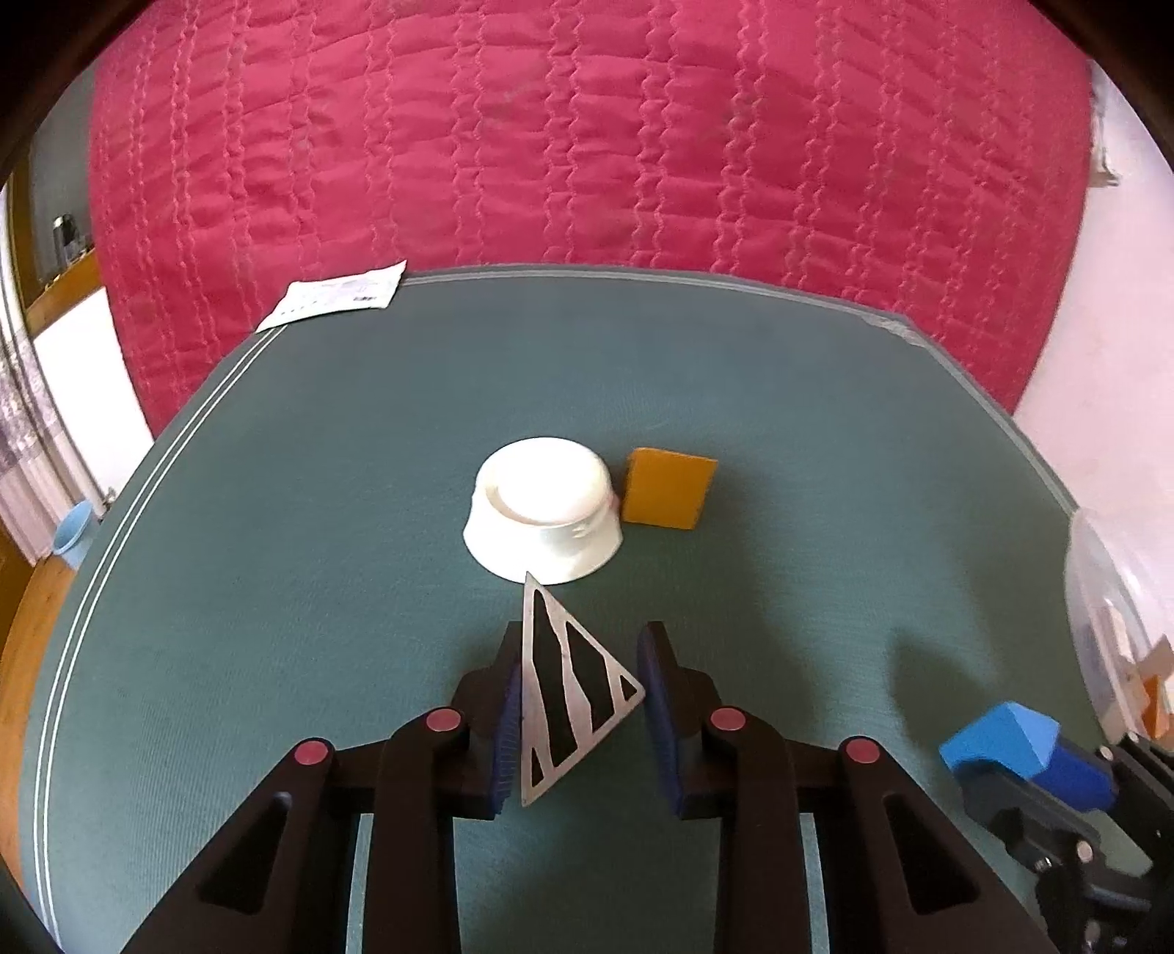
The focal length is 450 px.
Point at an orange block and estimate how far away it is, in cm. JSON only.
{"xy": [666, 488], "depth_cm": 17.2}
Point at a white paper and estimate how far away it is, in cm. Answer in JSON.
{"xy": [368, 289], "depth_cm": 36.6}
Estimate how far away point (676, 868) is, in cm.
10.1
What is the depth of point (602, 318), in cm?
33.4
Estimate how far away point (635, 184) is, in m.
0.397
